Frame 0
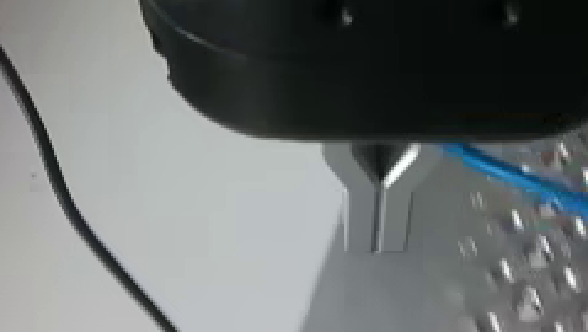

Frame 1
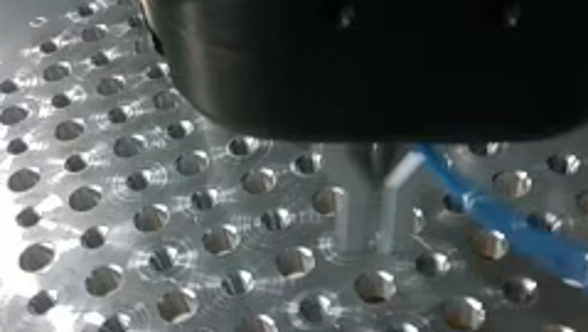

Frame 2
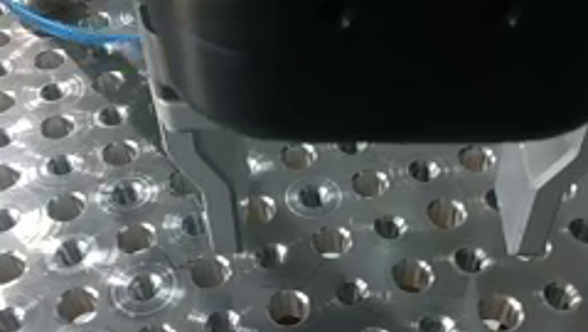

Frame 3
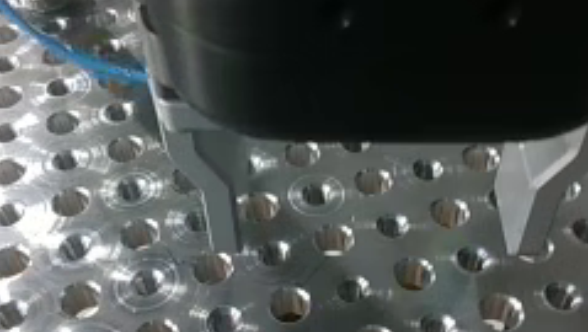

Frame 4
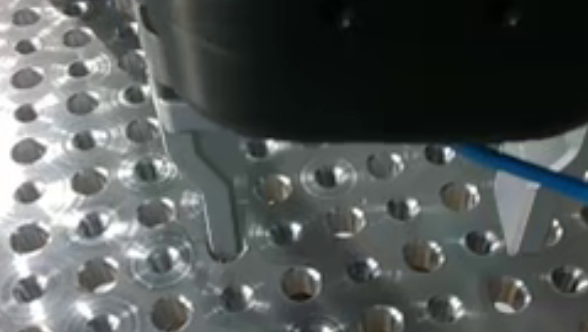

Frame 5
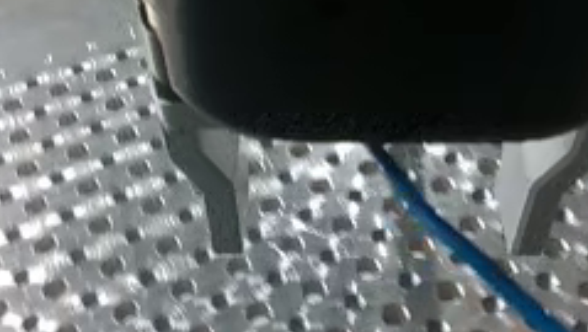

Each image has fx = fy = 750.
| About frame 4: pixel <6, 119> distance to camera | 20.3 centimeters |
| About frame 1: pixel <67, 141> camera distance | 21.3 centimeters |
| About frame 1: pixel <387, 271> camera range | 16.9 centimeters |
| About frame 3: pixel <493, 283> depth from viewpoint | 16.1 centimeters |
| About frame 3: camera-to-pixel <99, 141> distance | 19.5 centimeters |
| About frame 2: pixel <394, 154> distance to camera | 18.8 centimeters |
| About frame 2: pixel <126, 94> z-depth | 20.7 centimeters |
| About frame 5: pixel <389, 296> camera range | 24.5 centimeters |
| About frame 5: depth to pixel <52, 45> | 35.0 centimeters |
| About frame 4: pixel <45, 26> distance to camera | 22.8 centimeters |
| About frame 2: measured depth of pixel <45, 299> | 16.3 centimeters |
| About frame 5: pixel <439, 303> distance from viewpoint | 24.1 centimeters |
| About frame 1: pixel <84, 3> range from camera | 26.0 centimeters |
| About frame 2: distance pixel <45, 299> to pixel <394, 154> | 8.9 centimeters |
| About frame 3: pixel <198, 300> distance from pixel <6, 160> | 6.8 centimeters |
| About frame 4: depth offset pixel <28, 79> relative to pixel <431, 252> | 4.5 centimeters |
